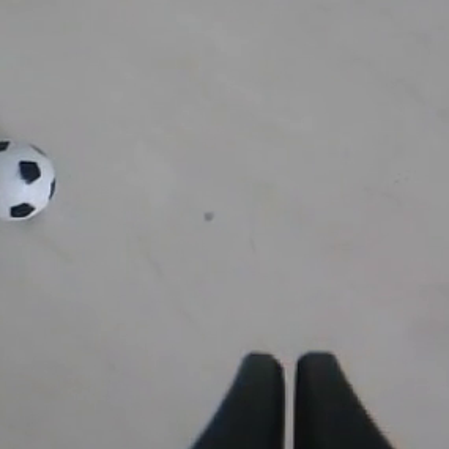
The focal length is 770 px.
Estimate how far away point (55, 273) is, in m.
0.35
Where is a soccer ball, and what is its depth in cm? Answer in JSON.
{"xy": [13, 178], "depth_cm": 32.3}
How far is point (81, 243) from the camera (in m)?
0.35
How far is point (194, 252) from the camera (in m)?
0.35
